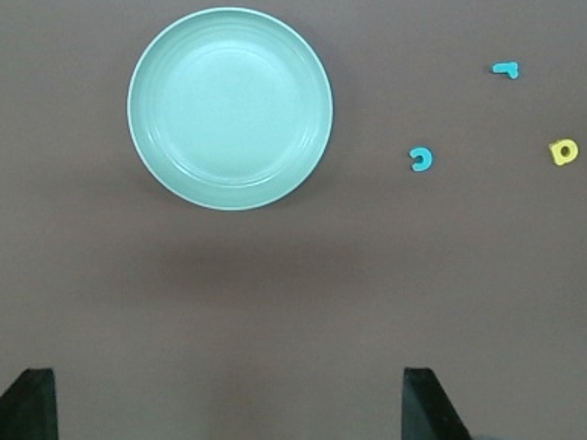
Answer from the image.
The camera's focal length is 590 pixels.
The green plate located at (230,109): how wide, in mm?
199 mm
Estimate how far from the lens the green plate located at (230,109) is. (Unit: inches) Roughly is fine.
23 in
